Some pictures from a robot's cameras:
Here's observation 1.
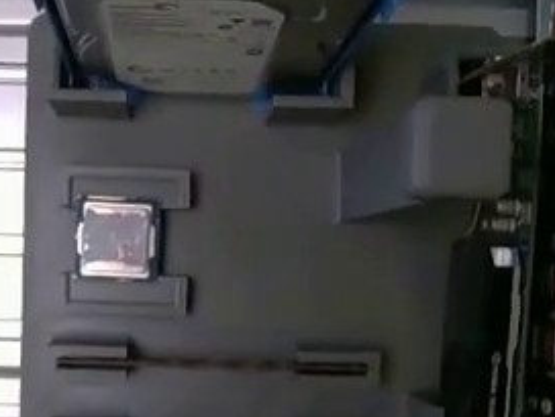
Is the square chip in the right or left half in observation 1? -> left
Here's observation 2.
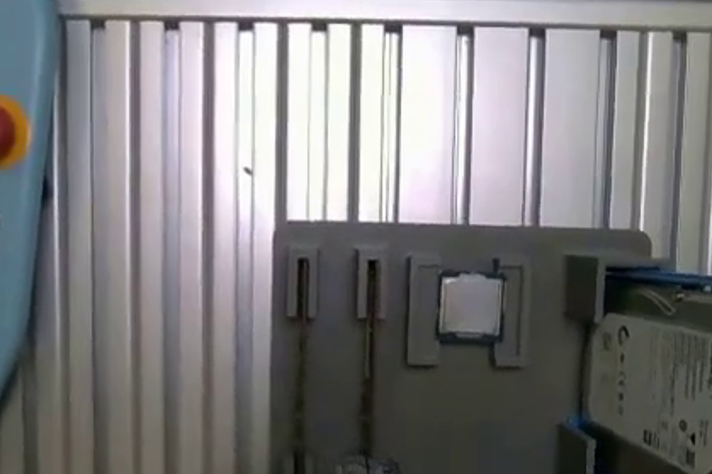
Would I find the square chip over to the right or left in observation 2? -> right
